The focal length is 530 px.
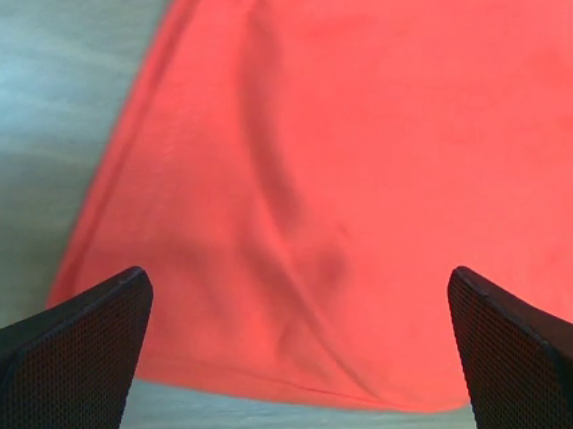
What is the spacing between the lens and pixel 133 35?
188 mm

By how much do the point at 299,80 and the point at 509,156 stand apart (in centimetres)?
13.2

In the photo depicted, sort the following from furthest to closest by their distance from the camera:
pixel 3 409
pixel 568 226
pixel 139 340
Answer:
pixel 568 226
pixel 139 340
pixel 3 409

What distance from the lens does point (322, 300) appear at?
0.230 m

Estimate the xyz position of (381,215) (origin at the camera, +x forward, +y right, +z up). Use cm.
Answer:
(24.3, 4.4, -0.1)

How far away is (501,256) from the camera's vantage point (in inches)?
11.05

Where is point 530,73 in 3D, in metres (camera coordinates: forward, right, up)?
(0.278, 0.133, 0.077)

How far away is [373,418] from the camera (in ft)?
0.832

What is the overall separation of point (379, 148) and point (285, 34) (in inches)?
2.61

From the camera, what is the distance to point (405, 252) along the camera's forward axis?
25.2 cm

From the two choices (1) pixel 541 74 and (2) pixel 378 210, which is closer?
(2) pixel 378 210

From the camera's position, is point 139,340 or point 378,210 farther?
point 378,210

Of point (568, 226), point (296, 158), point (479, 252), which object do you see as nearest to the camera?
point (296, 158)

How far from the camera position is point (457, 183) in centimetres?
26.2

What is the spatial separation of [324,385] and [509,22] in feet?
0.673

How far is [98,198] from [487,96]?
194 mm

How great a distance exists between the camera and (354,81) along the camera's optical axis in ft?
0.752

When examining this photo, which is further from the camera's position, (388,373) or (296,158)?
(388,373)

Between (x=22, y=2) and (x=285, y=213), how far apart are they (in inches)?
4.56

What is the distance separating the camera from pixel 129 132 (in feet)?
0.625

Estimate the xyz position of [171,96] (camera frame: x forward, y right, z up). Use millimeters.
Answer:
(193, -41, 43)

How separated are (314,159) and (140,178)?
2.78 inches

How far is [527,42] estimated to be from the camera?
10.79 inches
